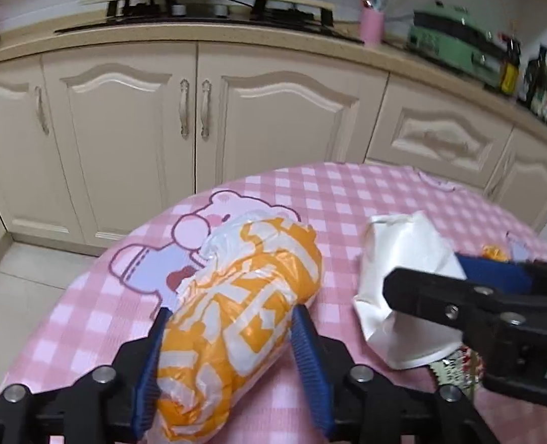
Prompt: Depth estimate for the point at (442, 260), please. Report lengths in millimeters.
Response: 144 mm.

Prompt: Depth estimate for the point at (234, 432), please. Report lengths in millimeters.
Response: 109 mm.

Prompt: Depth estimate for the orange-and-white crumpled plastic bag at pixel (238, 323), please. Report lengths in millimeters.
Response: 100 mm.

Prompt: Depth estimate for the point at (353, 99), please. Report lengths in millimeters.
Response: 627 mm.

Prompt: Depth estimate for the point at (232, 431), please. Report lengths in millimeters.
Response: 109 mm.

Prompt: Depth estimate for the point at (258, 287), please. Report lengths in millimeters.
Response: 116 mm.

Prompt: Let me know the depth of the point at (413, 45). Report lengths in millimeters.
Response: 825 mm.

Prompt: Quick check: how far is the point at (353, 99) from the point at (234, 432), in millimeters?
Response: 656 mm.

